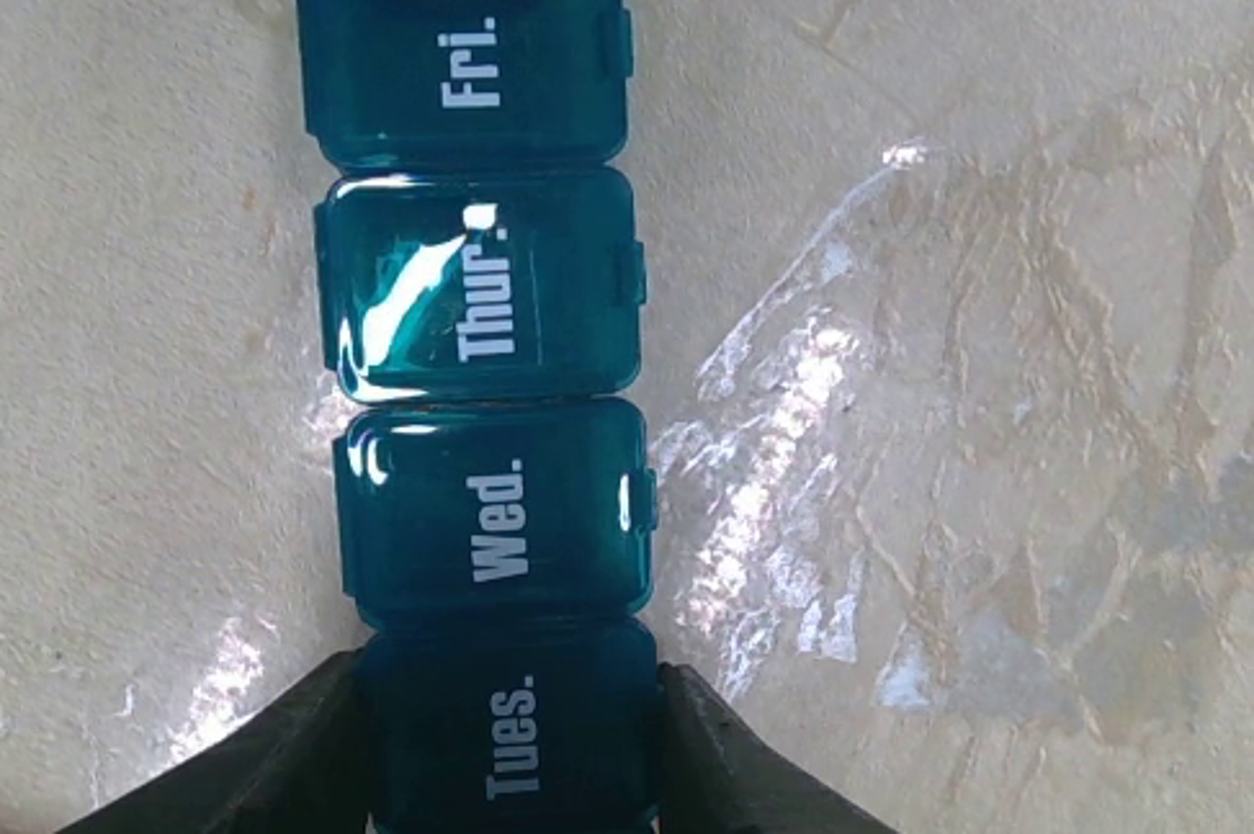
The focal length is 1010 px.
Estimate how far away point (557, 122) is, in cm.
12.4
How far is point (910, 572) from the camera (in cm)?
15.8
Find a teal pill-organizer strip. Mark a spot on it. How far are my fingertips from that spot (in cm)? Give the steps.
Where the fingertips would meet: pixel (514, 683), depth: about 14.8 cm
Teal pill-organizer strip: pixel (487, 284), depth: about 12.5 cm
Forward = object depth - fingertip depth = 12.5 - 14.8 = -2.3 cm
Right of the fingertips: about -0.2 cm
Down from the fingertips: about -5.3 cm
Total distance = sqrt(forward^2 + right^2 + down^2) = sqrt((-2.3)^2 + (-0.2)^2 + (-5.3)^2) = 5.8 cm
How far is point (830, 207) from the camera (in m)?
0.151
